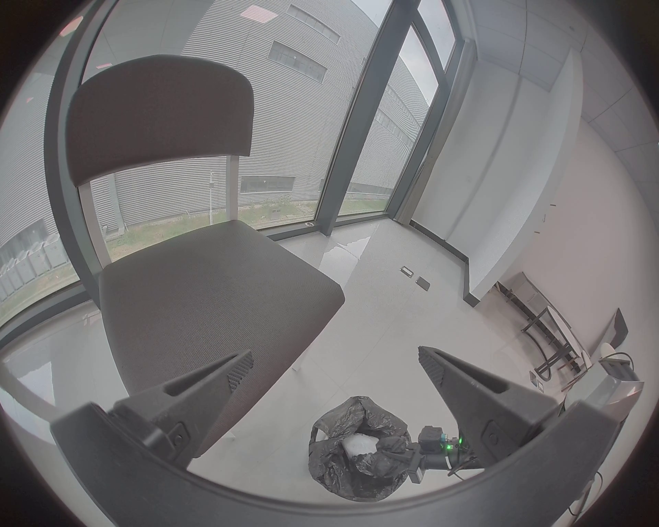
Looking at this photo, what's the depth of pixel [468, 151]? No need to be exact. Reply in plain English. Answer: Along the camera's viewing axis, pixel [468, 151] is 1745 mm out.
How much extra distance from the camera does pixel [333, 295] have compared with pixel [197, 323]? No need to be exact. Reply in plain English. Answer: Compared with pixel [197, 323], pixel [333, 295] is farther from the lens by 137 mm.
Tell me how far into the scene pixel [366, 351] sits, measured from the camera. No need to be exact. Reply in plain English. Answer: The distance between the lens and pixel [366, 351] is 746 mm.
Guess how far pixel [176, 218] is from the lens. No need to be exact. Reply in plain English. Answer: Relative to the camera, pixel [176, 218] sits at a depth of 658 mm.
Estimate the distance from the camera to pixel [394, 339]. No need to be exact. Reply in plain English. Answer: The depth of pixel [394, 339] is 841 mm.
What's the length of the vector from pixel [176, 218] to pixel [197, 323]? No need to be exact. Reply in plain English. Answer: The real-world distance between pixel [176, 218] and pixel [197, 323] is approximately 761 mm.
Distance of pixel [341, 251] from the lens? No need to be exact. Reply in plain English. Answer: The z-distance from the camera to pixel [341, 251] is 1340 mm.
